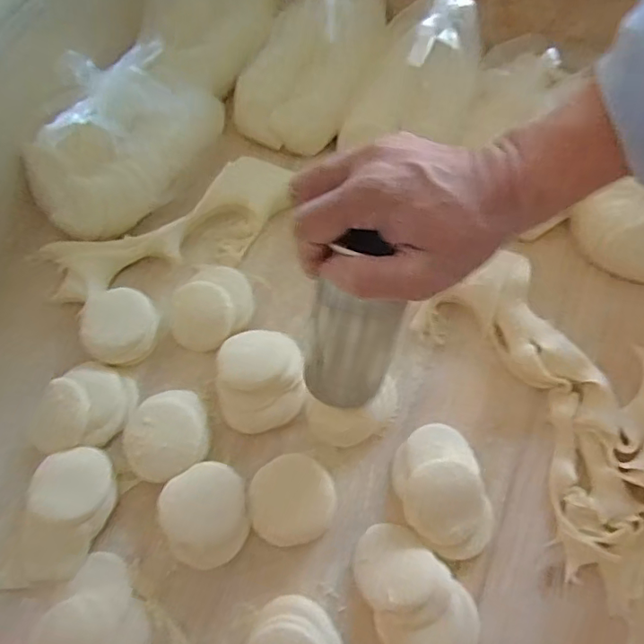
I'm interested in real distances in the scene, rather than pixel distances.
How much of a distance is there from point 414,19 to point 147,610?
1.762 feet

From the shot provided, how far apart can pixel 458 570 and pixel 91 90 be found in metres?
0.494

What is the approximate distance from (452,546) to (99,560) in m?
0.262

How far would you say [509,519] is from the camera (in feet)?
1.325

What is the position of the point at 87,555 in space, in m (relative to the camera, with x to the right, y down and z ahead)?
(-0.175, 0.174, 0.394)

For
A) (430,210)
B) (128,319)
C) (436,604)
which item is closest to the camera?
(430,210)

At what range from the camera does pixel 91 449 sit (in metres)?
0.415

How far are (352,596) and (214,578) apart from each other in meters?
0.101

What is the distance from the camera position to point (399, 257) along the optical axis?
252mm

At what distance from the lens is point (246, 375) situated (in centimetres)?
42.2

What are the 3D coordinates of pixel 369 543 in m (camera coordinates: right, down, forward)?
(0.035, 0.165, 0.394)

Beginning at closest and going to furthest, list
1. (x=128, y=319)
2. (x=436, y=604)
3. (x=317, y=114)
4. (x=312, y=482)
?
(x=436, y=604), (x=312, y=482), (x=128, y=319), (x=317, y=114)

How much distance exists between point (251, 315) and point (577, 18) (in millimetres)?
423

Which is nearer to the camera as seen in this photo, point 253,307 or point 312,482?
point 312,482

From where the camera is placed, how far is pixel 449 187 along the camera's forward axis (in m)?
0.246

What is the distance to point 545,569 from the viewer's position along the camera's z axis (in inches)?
15.34

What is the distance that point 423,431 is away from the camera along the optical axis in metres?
0.424

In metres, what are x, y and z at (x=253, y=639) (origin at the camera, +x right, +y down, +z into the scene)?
(-0.046, 0.211, 0.351)

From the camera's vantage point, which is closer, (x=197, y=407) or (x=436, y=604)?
(x=436, y=604)

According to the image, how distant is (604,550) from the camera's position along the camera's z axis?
0.387 meters

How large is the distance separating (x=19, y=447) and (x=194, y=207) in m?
0.260

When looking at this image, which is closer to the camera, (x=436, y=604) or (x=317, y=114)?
(x=436, y=604)

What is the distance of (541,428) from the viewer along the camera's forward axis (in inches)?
17.01
